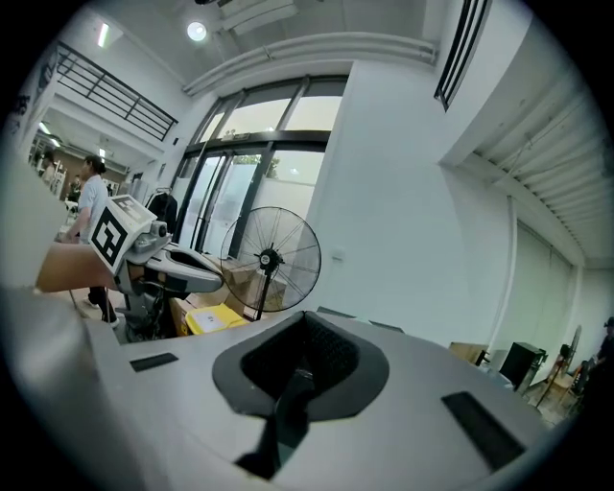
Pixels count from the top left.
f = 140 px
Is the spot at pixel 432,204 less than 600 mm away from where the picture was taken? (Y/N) N
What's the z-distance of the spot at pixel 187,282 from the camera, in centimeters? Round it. 15 cm or so.
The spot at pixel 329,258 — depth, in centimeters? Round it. 126 cm from the camera.
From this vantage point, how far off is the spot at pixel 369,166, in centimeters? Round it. Looks like 125 cm.
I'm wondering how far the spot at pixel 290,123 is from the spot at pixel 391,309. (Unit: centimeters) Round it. I get 279 cm.
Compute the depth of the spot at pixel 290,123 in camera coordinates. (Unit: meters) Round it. It's roughly 1.91 m from the lens.
